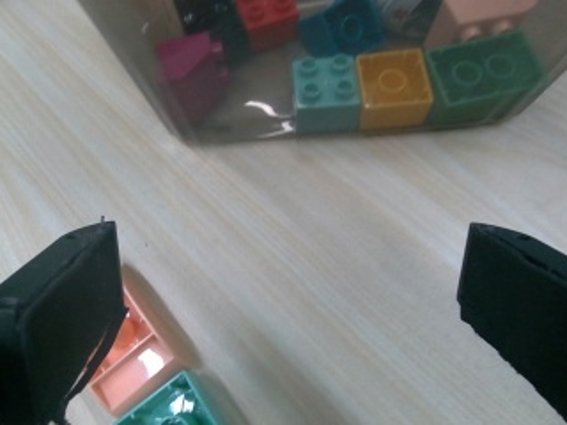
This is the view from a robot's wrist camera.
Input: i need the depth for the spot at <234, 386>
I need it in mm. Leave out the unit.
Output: 159
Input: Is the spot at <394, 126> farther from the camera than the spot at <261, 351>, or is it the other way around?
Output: spot at <394, 126>
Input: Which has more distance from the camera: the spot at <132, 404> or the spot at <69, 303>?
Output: spot at <132, 404>
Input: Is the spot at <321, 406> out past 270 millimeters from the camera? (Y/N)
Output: N.
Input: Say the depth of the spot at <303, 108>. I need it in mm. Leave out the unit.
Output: 187
